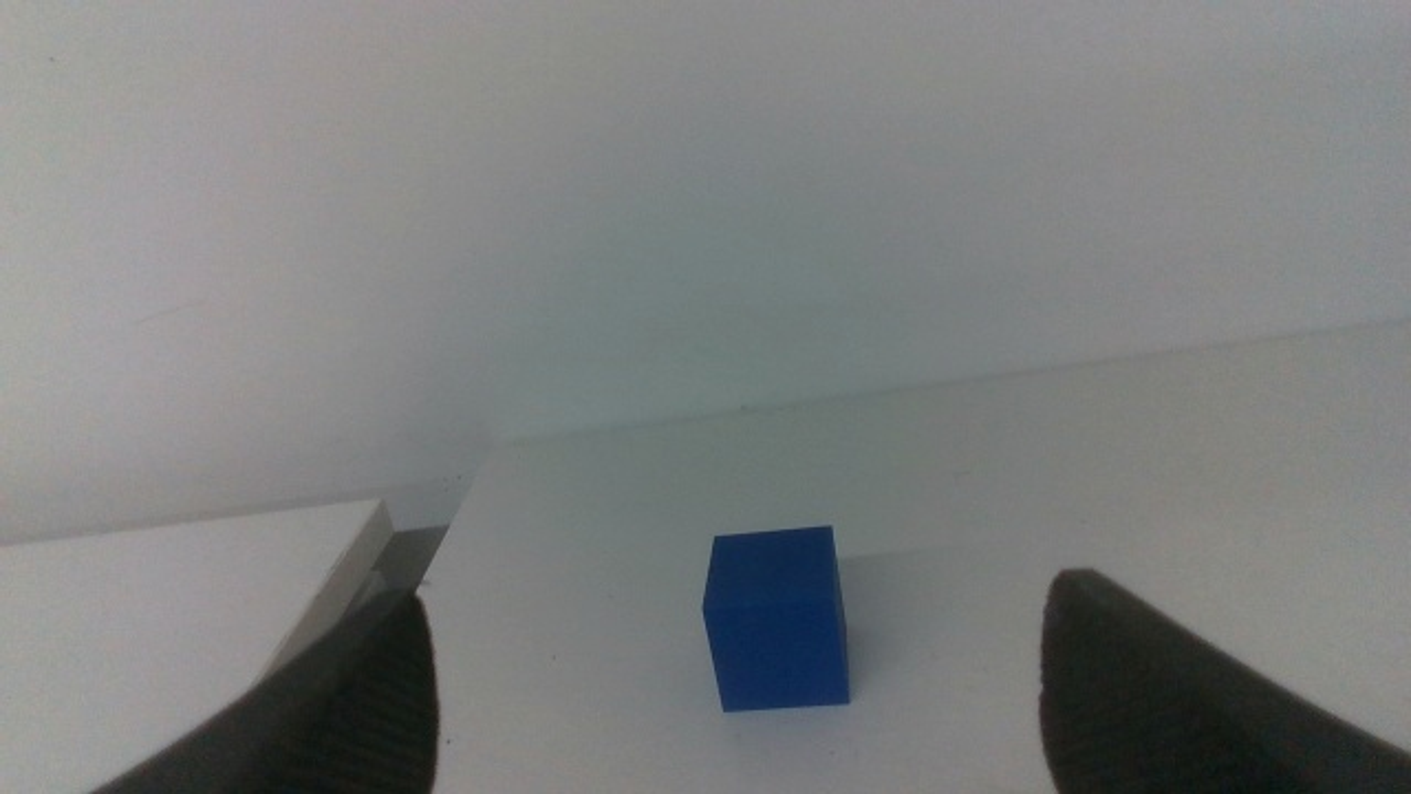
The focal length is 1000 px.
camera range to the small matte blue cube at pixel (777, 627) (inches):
15
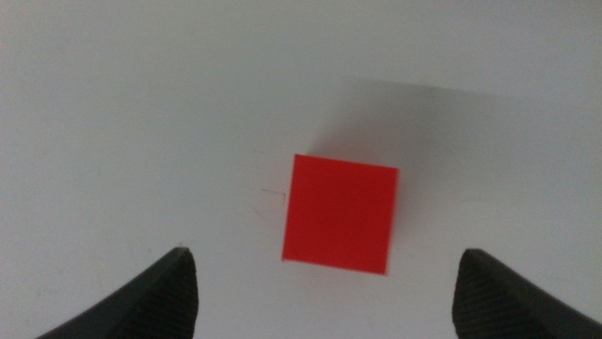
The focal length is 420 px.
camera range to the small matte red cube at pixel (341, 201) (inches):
8
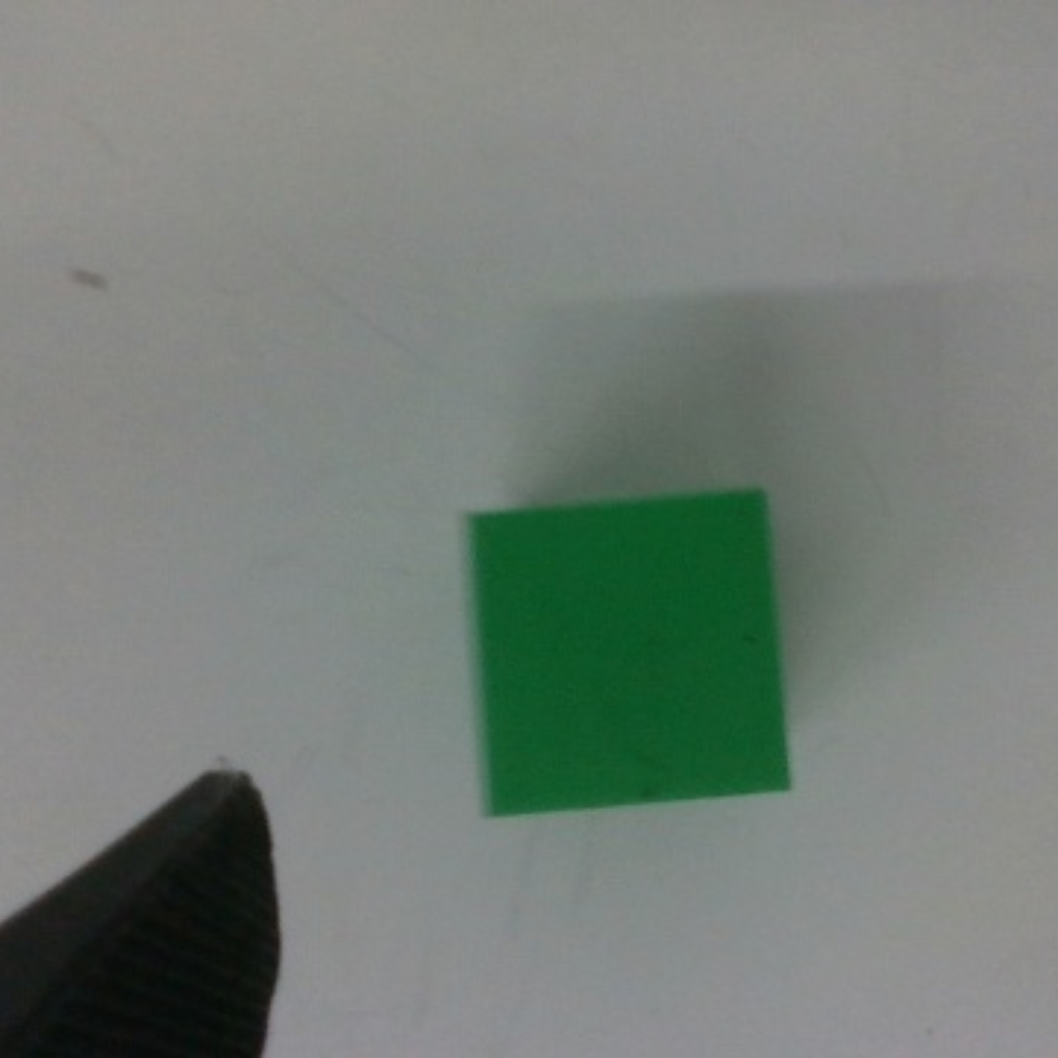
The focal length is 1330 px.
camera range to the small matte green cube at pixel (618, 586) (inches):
9
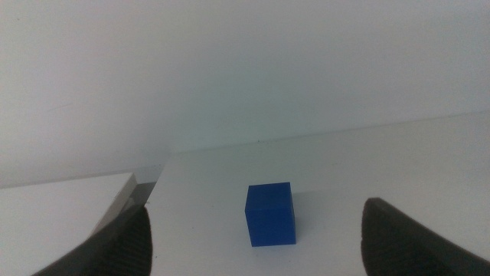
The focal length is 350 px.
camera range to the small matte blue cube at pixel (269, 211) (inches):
15
